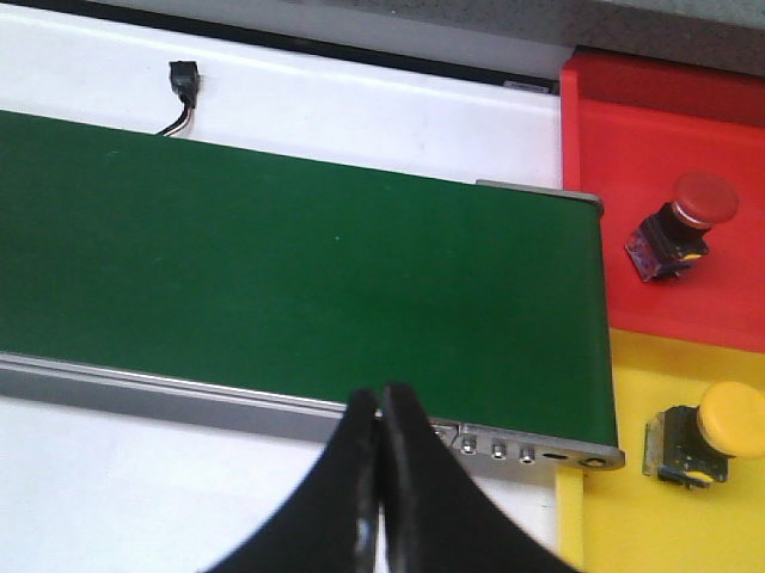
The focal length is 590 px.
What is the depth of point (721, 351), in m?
0.357
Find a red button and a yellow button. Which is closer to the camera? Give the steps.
Red button: at (708, 197), depth ≈ 35.6 cm
Yellow button: at (732, 408), depth ≈ 28.6 cm
Comparison: 28.6 < 35.6
Closer: yellow button
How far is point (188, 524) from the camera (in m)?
0.311
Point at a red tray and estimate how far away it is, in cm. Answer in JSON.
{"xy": [647, 122], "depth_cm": 49.6}
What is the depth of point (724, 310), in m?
0.405
